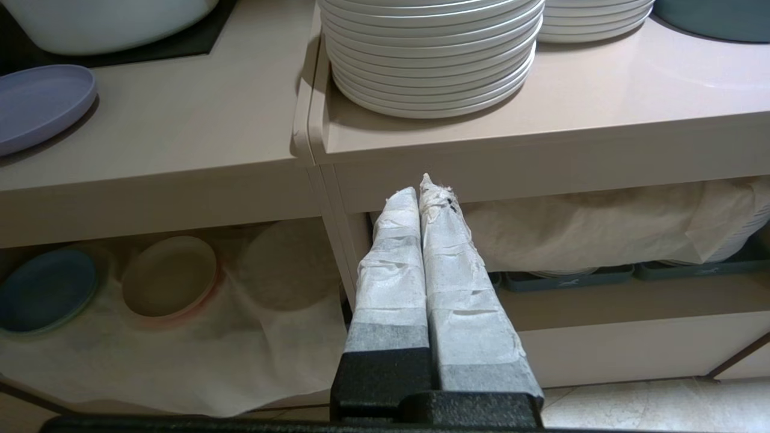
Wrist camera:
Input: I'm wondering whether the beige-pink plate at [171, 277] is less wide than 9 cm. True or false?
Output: False.
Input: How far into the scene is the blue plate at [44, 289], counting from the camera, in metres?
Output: Roughly 0.81 m.
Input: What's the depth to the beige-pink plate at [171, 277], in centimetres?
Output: Roughly 81 cm.
